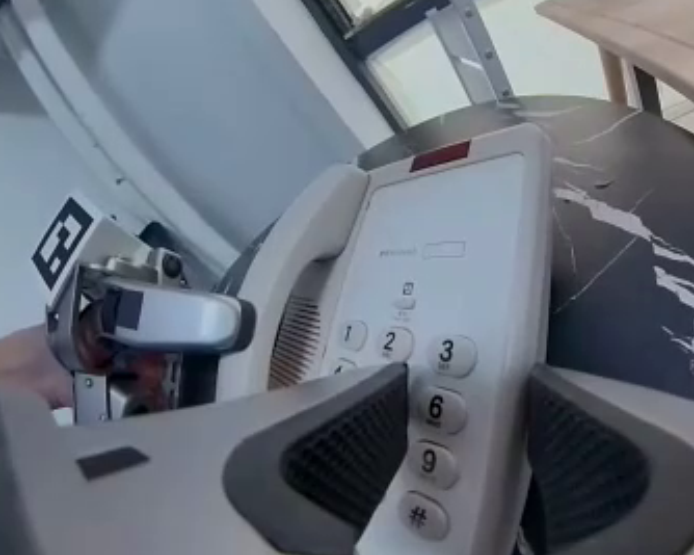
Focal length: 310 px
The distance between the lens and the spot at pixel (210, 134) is 104.8 cm.
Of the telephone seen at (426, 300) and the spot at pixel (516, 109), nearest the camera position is the telephone seen at (426, 300).
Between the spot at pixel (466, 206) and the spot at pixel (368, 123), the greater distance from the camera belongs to the spot at pixel (368, 123).
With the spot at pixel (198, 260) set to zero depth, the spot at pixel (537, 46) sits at -51.4 cm.
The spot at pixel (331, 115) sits 85.8 cm from the camera.
